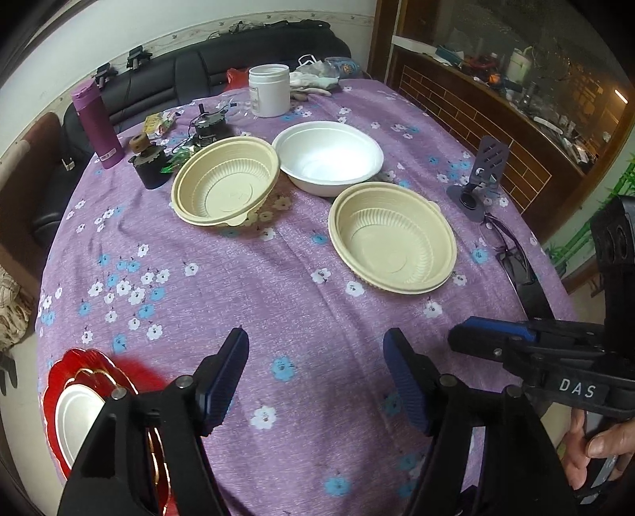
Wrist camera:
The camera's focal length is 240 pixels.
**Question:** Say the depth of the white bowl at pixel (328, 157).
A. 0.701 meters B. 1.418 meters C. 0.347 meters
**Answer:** C.

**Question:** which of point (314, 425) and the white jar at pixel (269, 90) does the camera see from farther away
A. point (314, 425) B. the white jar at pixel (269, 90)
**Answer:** B.

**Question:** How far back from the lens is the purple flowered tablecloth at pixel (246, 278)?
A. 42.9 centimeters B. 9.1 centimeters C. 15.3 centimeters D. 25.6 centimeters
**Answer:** D.

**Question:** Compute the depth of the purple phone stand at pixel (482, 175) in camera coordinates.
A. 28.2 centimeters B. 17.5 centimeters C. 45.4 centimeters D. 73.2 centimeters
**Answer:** A.

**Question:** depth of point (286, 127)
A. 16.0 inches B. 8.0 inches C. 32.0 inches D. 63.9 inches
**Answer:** A.

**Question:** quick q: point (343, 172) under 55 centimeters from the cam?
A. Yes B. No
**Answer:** A.

